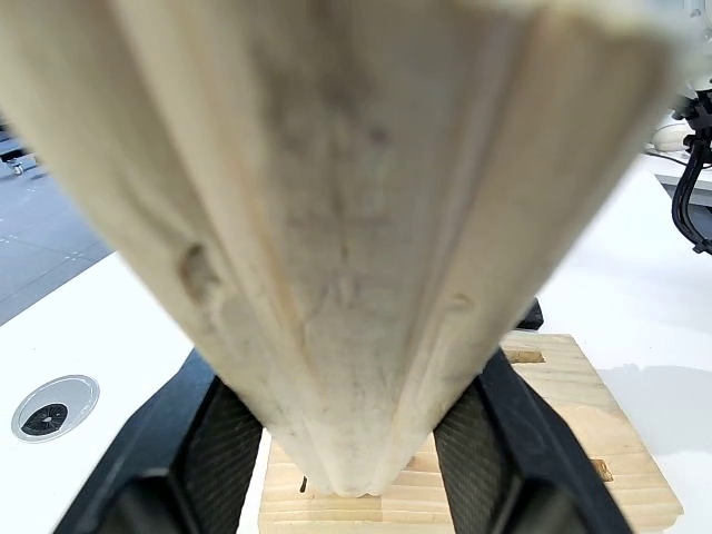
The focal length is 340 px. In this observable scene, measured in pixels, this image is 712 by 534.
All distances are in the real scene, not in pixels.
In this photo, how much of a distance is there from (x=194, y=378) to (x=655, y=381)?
1.159 feet

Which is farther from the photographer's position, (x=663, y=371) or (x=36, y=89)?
(x=663, y=371)

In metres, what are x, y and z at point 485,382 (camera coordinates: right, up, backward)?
(0.023, -0.016, -0.060)

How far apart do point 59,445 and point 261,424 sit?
0.835 ft

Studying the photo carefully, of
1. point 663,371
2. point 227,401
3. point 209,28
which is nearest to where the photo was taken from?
point 209,28

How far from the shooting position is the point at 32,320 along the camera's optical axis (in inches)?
12.45

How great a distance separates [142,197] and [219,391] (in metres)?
0.036

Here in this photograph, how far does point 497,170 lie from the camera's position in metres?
0.037

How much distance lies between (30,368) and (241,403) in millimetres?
327

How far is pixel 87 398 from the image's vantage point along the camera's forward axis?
0.849 ft

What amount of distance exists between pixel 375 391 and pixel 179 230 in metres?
0.041

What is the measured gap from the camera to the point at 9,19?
43 mm

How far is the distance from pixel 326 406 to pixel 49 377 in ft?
1.050

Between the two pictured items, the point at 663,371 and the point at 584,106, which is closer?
the point at 584,106

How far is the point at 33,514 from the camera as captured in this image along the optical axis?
0.200m

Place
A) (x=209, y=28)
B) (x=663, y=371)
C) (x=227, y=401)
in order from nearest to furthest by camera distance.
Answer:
1. (x=209, y=28)
2. (x=227, y=401)
3. (x=663, y=371)

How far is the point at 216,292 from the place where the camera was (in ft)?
0.143

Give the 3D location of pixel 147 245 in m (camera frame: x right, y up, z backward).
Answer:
(-0.025, 0.006, -0.041)

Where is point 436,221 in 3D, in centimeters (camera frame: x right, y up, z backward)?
(0.9, 0.8, -3.8)

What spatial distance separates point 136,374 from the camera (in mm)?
275

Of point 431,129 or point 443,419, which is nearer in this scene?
point 431,129

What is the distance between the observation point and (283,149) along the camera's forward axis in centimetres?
3.4

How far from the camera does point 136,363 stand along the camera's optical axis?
284 millimetres
